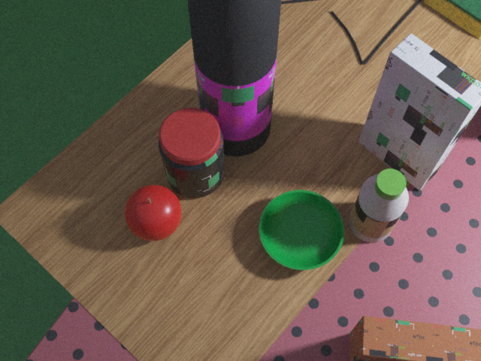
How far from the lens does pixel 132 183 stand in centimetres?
75.6

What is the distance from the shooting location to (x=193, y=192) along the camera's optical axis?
72.5 cm

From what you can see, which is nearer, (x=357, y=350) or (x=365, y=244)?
(x=357, y=350)

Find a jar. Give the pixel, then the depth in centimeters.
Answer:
[192, 152], 66.1 centimeters

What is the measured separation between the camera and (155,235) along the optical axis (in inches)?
27.06

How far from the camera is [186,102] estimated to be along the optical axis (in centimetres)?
80.6

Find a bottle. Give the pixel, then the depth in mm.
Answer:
(379, 205), 646 mm

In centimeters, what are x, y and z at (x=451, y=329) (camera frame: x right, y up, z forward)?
(20.4, -14.4, 59.7)

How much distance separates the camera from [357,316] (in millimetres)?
687

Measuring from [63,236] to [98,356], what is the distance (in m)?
0.15

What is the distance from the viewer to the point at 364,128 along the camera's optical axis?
0.75 m

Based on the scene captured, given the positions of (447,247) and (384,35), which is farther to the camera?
(384,35)

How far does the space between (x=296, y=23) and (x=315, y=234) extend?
1.028 ft

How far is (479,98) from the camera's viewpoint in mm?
589

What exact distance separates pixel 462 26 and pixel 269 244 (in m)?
0.42

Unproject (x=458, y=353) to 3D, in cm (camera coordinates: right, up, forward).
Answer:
(20.7, -16.5, 58.7)

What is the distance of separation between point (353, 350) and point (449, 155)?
0.29 m

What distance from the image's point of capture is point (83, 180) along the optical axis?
75.8 cm

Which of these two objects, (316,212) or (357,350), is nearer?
(357,350)
